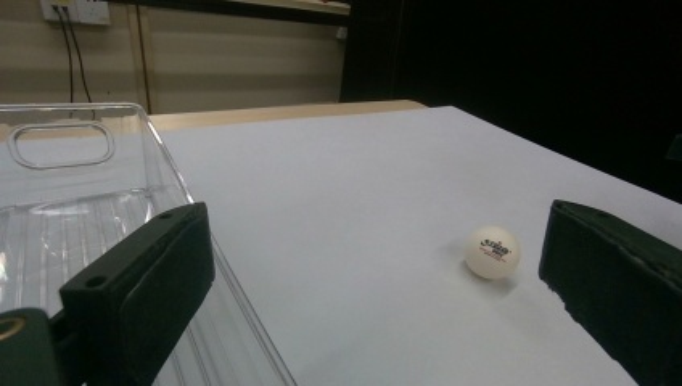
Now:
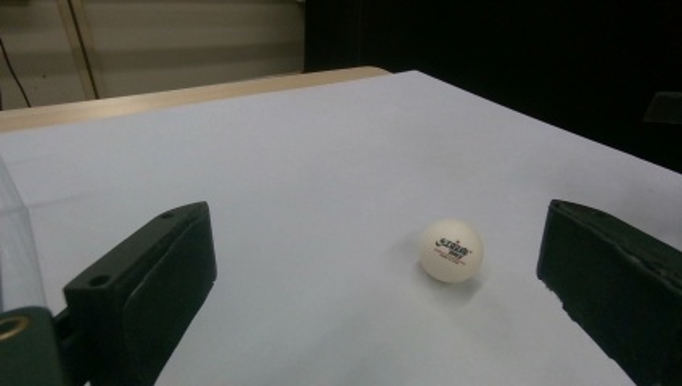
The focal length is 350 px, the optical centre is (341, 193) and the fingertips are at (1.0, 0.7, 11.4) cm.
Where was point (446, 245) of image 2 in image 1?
[490, 245]
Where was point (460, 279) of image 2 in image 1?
[501, 275]
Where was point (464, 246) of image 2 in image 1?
[504, 246]
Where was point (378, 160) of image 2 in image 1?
[422, 179]
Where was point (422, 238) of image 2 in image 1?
[466, 241]
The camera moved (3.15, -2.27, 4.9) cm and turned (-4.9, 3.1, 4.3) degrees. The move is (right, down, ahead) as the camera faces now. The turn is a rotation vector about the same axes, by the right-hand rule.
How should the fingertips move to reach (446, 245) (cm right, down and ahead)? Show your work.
Same point in image 1: (490, 245)
Lens distortion: small
Corrected for the turn = (490, 245) rotated by (4.9, -3.1, -4.3) degrees = (469, 204)
Disparity in y = 204 − 245 = -41 px
Pixels from centre = 204 − 193 = 11 px
Depth = (focal length × move down − pixels from centre × move ahead) ÷ disparity = (350 × (-2.27) − 11 × 4.9) ÷ (-41) = (-794.5 − 53.9) ÷ (-41) = -848.4 ÷ (-41) = 20.7 cm
Right of the camera = (x − centre x) × depth ÷ focal length = (446 − 341) × 20.7 ÷ 350 = 6.2 cm
Down from the camera = (y − centre y) × depth ÷ focal length = (245 − 193) × 20.7 ÷ 350 = 3.1 cm
From the fingertips = (right, down, depth) − fingertips = (6.2, 3.1, 20.7) − (1.0, 0.7, 11.4) = (5.2, 2.4, 9.3) cm
Is that point where the fingertips would close? no
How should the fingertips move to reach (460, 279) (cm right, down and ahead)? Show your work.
Same point in image 1: (501, 275)
Lens distortion: small
Corrected for the turn = (501, 275) rotated by (4.9, -3.1, -4.3) degrees = (481, 231)
Disparity in y = 231 − 279 = -48 px
Pixels from centre = 231 − 193 = 38 px
Depth = (focal length × move down − pixels from centre × move ahead) ÷ disparity = (350 × (-2.27) − 38 × 4.9) ÷ (-48) = (-794.5 − 186.2) ÷ (-48) = -980.7 ÷ (-48) = 20.4 cm
Right of the camera = (x − centre x) × depth ÷ focal length = (460 − 341) × 20.4 ÷ 350 = 6.9 cm
Down from the camera = (y − centre y) × depth ÷ focal length = (279 − 193) × 20.4 ÷ 350 = 5.0 cm
From the fingertips = (right, down, depth) − fingertips = (6.9, 5.0, 20.4) − (1.0, 0.7, 11.4) = (5.9, 4.3, 9.0) cm
Is that point where the fingertips would close? no
